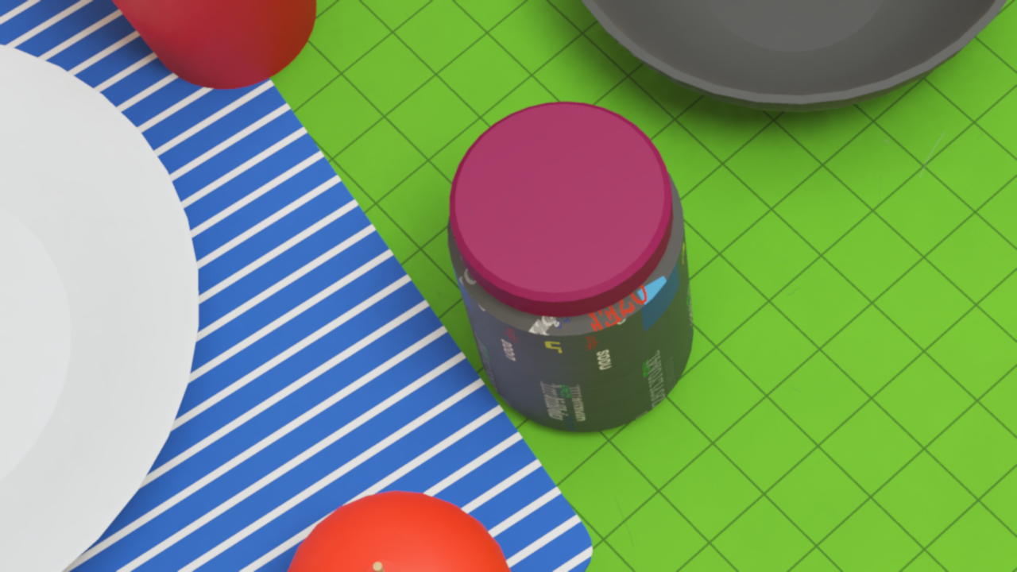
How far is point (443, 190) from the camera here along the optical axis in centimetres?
83.3

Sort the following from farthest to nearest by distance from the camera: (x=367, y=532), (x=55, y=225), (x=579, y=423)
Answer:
(x=55, y=225) → (x=579, y=423) → (x=367, y=532)

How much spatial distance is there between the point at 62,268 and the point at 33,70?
70mm

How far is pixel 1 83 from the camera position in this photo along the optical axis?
0.84 m

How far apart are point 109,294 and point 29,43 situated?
0.11m

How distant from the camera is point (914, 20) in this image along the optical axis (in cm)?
83.1

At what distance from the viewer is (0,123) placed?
84.5cm

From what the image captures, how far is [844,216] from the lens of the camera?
814 millimetres

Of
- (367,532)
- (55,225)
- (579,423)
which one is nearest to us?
(367,532)

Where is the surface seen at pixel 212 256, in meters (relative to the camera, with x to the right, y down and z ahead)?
(-0.100, -0.010, 0.831)

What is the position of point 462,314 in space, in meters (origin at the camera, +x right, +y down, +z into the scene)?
(-0.015, 0.009, 0.814)

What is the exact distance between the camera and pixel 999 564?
760 mm

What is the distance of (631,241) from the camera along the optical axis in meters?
0.70

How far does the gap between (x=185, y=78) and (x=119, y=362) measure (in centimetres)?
11.1

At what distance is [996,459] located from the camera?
30.47 inches

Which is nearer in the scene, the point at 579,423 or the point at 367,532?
the point at 367,532

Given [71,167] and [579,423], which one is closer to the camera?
[579,423]

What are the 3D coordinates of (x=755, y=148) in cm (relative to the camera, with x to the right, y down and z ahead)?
(8.3, -4.6, 82.7)

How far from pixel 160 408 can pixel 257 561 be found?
58 millimetres

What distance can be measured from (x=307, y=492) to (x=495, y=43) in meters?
0.17

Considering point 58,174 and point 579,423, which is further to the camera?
point 58,174

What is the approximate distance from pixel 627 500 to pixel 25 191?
0.766 ft

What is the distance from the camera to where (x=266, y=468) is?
79.7cm
